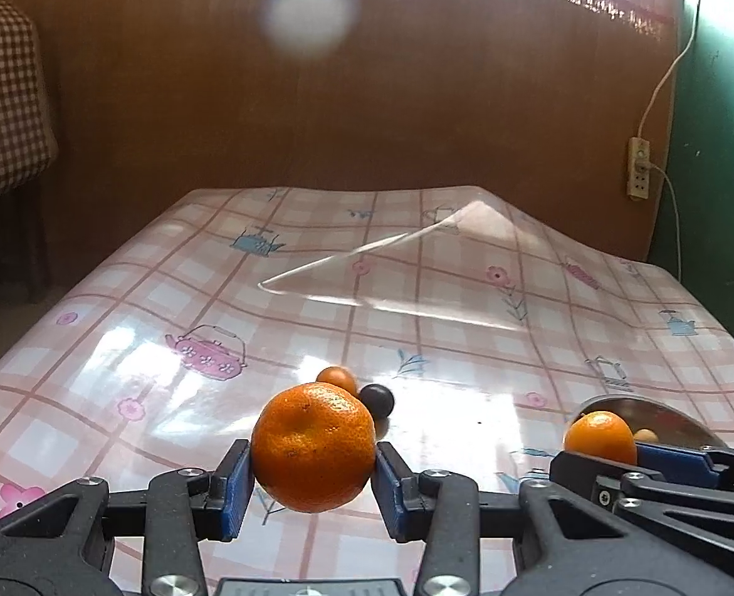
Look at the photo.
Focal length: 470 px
Comparing how far the point at x=489, y=110 and the point at x=458, y=333 are from the camera, the farther is the point at x=489, y=110.
The point at x=42, y=511 sits 0.067 m from the camera.
The z-distance from the camera to the point at x=353, y=55 is 0.871 m.
The distance between the camera and the point at x=318, y=83 comes out to 0.889 m.
The point at x=365, y=432 appears at a camera distance of 0.136 m.
